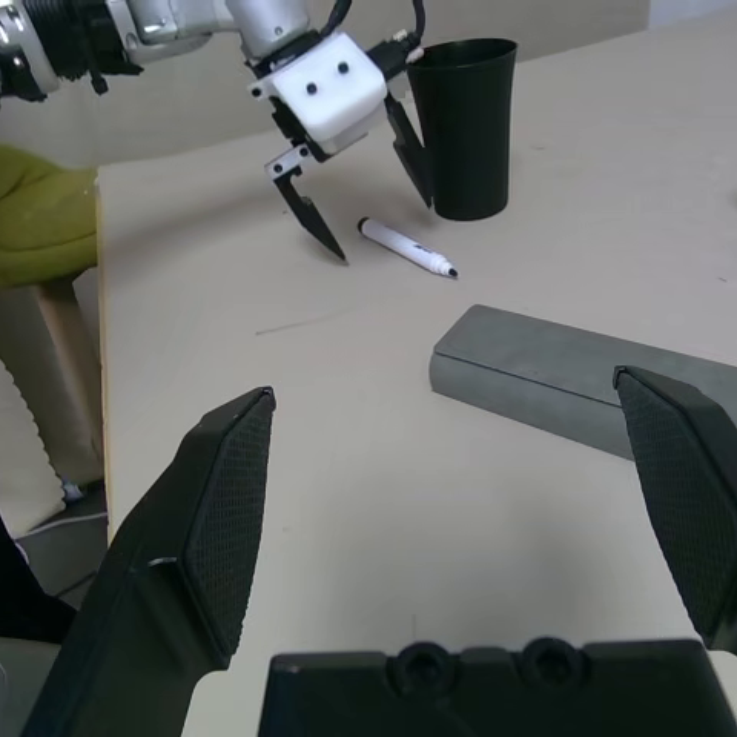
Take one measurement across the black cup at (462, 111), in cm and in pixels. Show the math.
Physical size ≈ 13.4 cm
Opposite edges: (462, 40), (462, 220)
Apparent size = 220 - 40 = 180 px
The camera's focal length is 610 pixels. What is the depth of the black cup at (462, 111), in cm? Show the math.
Distance = focal length × physical size / apparent size = 610 × 13.4 / 180 = 45.4 cm
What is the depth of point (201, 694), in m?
0.220
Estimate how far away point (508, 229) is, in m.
0.464
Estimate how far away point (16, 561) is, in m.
0.842
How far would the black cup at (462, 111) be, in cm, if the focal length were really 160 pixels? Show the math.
Distance = focal length × physical size / apparent size = 160 × 13.4 / 180 = 11.9 cm
